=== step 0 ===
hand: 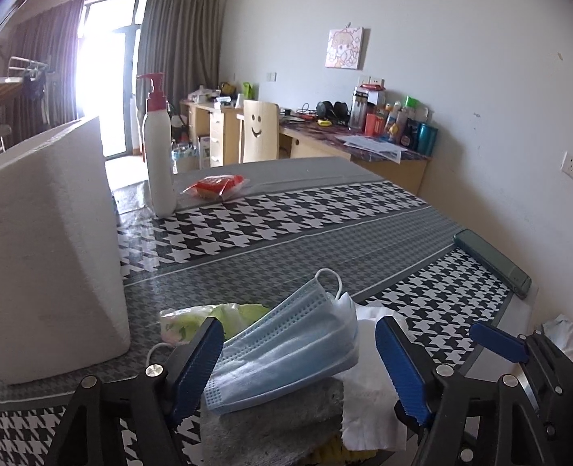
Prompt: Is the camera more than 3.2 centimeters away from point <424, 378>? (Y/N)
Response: Y

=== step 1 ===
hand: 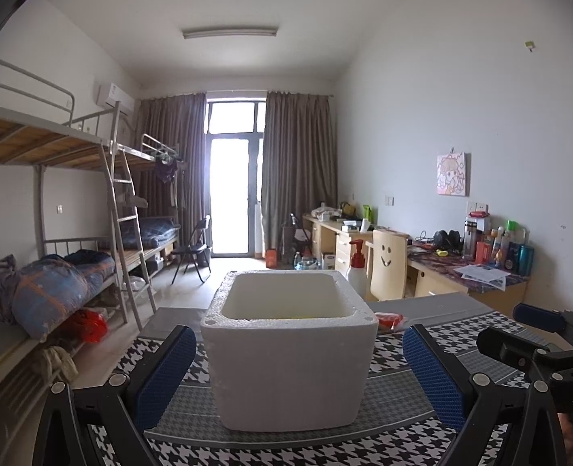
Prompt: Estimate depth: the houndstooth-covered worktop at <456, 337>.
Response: That's 41.8 centimeters.

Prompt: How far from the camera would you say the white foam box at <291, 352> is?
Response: Close to 21.2 centimeters.

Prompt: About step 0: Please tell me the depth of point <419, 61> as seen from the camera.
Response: Point <419, 61> sits about 87.7 centimeters away.

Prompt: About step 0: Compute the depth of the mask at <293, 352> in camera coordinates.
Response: About 10.7 centimeters.

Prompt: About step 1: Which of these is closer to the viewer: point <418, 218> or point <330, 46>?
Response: It looks like point <418, 218> is nearer.

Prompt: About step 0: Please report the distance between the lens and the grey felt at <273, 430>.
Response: Estimated at 10.0 centimeters.

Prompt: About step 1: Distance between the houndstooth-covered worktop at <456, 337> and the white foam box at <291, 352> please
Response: approx 43.6 centimeters

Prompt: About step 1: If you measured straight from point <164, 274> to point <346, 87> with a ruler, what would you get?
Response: approx 374.0 centimeters

